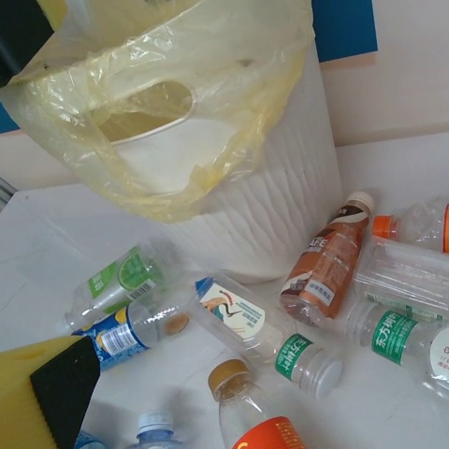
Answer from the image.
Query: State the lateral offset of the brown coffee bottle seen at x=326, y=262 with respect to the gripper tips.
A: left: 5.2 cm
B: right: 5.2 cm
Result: B
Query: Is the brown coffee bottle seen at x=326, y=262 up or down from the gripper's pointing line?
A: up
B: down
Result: B
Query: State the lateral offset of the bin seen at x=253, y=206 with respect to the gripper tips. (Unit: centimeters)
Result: left: 1.8 cm
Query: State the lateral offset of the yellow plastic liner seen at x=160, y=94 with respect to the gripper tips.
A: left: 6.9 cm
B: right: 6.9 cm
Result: A
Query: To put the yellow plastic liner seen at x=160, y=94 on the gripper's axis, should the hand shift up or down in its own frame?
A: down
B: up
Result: B
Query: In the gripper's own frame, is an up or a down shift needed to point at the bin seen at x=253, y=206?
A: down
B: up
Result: A
